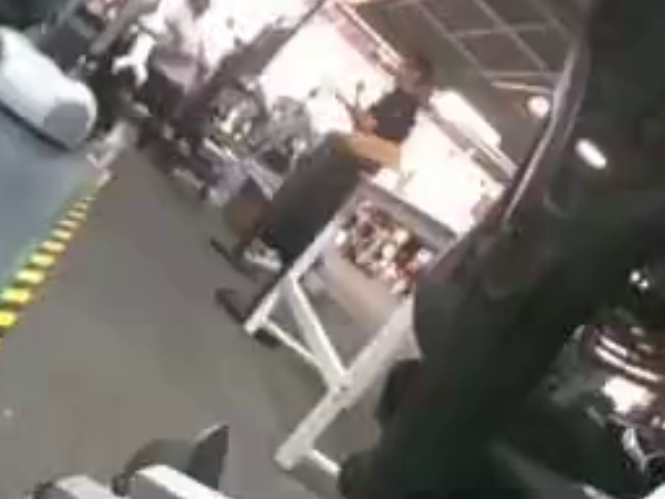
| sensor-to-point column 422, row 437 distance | 32.7 in |
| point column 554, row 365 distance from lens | 31.3 in |
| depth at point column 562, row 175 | 32.2 in |
